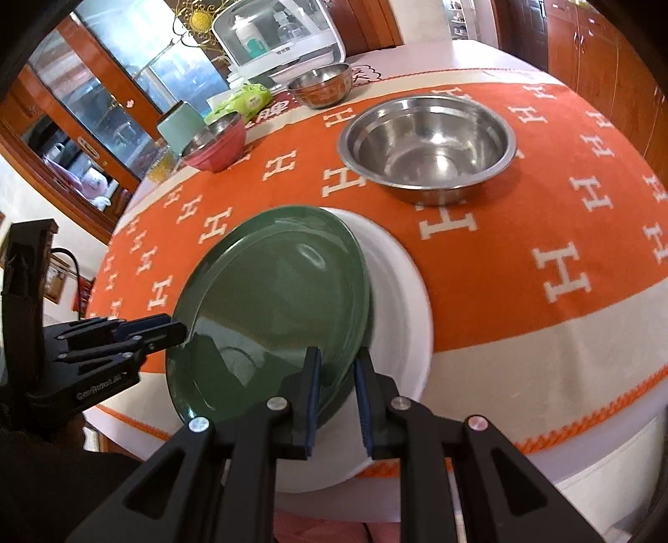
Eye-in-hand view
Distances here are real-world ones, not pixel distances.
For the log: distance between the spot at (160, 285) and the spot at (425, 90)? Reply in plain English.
It comes to 19.0 inches.
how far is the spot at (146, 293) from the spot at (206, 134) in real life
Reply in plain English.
Somewhere around 11.3 inches.
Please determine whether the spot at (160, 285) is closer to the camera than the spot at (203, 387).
Nope
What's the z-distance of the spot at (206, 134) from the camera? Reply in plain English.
13.8 inches, roughly.
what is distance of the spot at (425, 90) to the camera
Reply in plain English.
I'd say 11.2 inches.
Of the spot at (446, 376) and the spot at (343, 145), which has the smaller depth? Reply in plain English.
That would be the spot at (446, 376).
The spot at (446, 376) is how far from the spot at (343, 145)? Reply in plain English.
The distance is about 7.6 inches.
